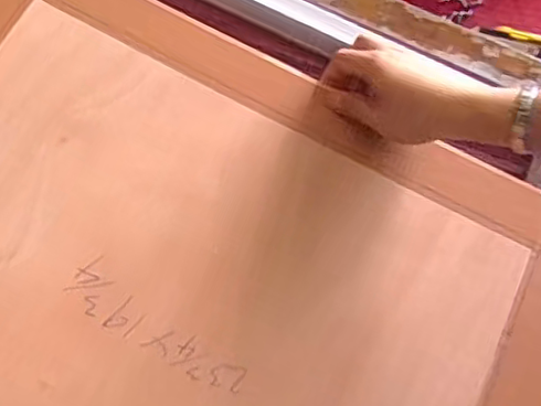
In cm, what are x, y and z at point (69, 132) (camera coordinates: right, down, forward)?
(-17.0, -5.9, 55.7)

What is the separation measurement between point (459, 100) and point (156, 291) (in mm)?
274

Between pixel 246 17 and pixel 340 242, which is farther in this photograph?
pixel 246 17

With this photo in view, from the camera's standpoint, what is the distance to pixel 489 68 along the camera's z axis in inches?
25.99

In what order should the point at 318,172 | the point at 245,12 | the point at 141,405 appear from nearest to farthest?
the point at 141,405 → the point at 318,172 → the point at 245,12

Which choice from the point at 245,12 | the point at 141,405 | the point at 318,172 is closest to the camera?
the point at 141,405

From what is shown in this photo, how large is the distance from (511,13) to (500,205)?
0.811 feet

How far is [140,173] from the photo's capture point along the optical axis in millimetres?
553

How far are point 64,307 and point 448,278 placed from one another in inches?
12.13

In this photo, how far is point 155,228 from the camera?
1.787ft

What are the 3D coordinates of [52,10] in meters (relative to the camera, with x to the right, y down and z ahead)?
(-0.197, -0.174, 0.582)

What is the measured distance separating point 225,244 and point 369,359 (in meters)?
0.142

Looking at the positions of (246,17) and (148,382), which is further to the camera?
(246,17)

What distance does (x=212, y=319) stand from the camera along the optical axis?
537 mm

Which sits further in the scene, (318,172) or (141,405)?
(318,172)

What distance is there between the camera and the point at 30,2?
582 mm

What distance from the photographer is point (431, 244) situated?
1.884ft

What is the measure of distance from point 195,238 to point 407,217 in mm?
177

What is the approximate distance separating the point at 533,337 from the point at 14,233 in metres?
0.419

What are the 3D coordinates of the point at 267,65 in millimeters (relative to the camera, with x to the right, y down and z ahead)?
(-3, -123, 592)

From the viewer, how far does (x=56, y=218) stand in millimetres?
540

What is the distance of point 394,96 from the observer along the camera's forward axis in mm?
531

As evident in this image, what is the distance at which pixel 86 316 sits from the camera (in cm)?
52.9
